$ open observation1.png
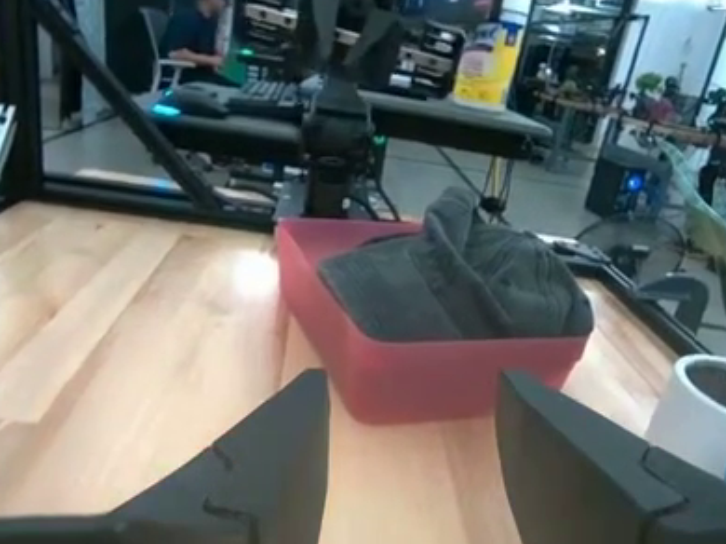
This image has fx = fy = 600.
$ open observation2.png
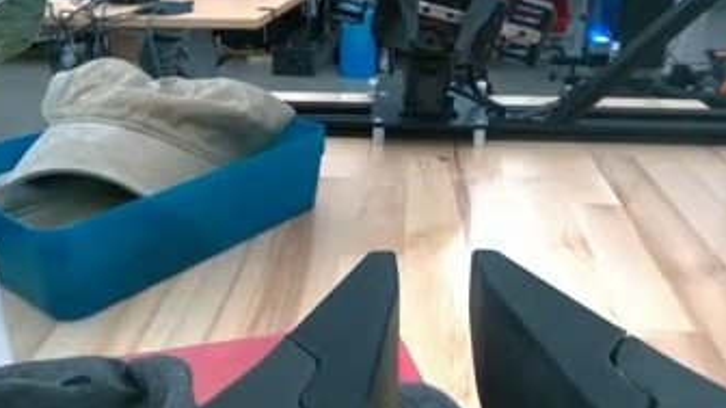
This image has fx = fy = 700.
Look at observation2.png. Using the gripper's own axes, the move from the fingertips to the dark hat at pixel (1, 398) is 122 millimetres left, 81 millimetres down and 75 millimetres forward.
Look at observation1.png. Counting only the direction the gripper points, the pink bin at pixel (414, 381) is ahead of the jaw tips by 257 millimetres.
